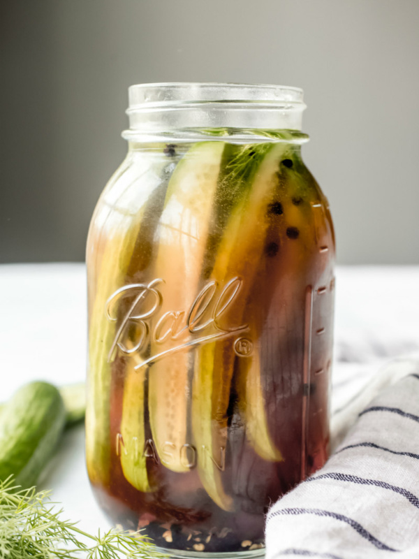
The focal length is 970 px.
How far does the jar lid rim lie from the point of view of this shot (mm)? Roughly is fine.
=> Roughly 362 mm.
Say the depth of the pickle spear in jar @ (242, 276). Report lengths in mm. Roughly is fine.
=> Roughly 354 mm.
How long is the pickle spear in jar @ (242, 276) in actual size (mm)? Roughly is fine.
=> Roughly 130 mm.
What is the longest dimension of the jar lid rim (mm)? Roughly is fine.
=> Roughly 66 mm.
